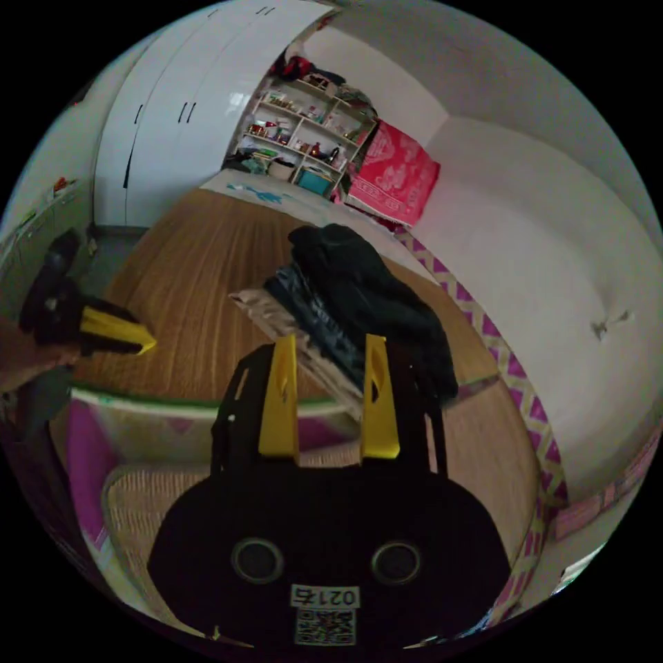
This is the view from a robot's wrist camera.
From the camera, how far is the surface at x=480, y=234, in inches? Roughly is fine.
55

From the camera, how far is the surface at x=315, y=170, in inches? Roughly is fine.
65

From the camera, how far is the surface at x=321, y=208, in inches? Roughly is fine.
53

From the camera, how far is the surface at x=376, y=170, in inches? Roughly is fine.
61

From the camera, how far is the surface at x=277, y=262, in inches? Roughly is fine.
23

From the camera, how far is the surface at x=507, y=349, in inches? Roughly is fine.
49

